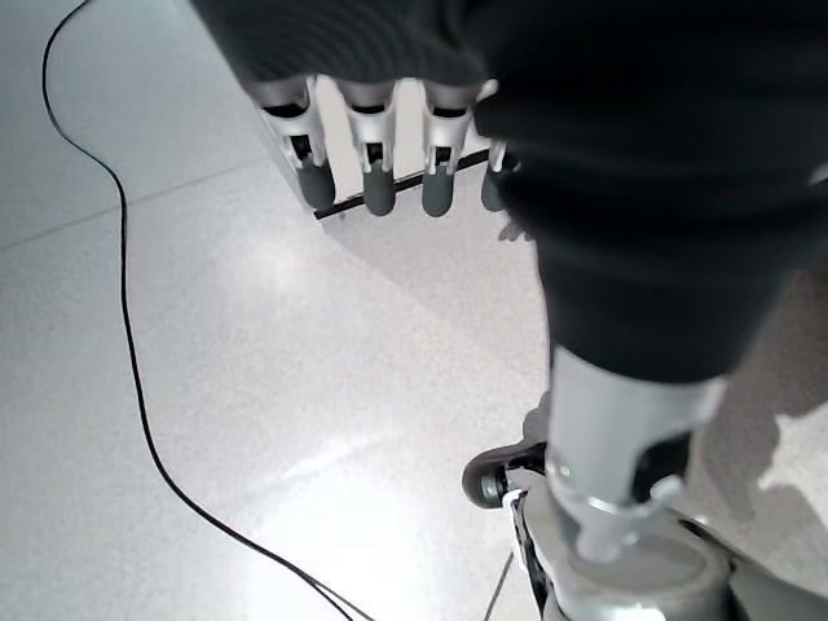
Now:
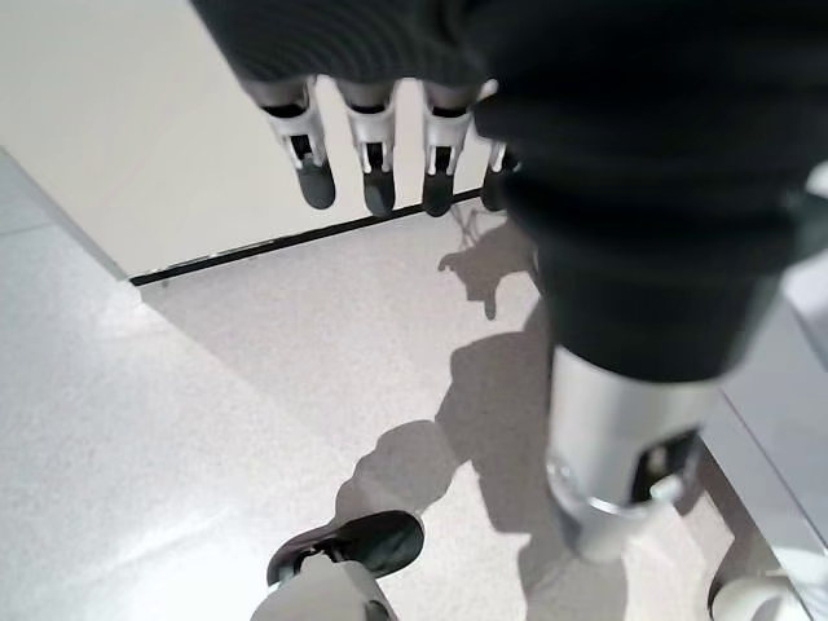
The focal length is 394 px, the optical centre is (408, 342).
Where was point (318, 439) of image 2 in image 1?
[498, 361]
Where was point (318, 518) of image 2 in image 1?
[506, 436]
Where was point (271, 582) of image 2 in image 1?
[469, 488]
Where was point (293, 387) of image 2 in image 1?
[469, 310]
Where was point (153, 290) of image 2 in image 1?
[332, 222]
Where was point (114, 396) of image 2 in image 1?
[312, 316]
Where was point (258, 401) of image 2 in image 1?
[437, 323]
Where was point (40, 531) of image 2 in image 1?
[266, 428]
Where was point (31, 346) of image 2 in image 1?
[242, 273]
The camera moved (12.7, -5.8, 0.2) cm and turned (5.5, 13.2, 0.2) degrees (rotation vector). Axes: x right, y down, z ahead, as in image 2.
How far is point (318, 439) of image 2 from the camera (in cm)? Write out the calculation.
In image 1: (498, 361)
Lens distortion: small
With the camera's turn undone = (498, 361) rotated by (-5.5, -13.2, -0.2) degrees = (406, 398)
Disparity in x = 406 − 318 = 88 px
Pixels from centre = 406 − 408 = -2 px
Depth = (focal length × move right − pixels from centre × move ahead) / disparity = (394 × 12.7 − (-2) × 0.2) / 88 = (5003.8 − (-0.4)) / 88 = 5004.2 / 88 = 56.9 cm
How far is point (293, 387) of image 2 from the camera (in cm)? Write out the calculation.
In image 1: (469, 310)
Lens distortion: small
With the camera's turn undone = (469, 310) rotated by (-5.5, -13.2, -0.2) degrees = (378, 348)
Disparity in x = 378 − 293 = 85 px
Pixels from centre = 378 − 408 = -30 px
Depth = (focal length × move right − pixels from centre × move ahead) / disparity = (394 × 12.7 − (-30) × 0.2) / 85 = (5003.8 − (-6)) / 85 = 5009.8 / 85 = 58.9 cm
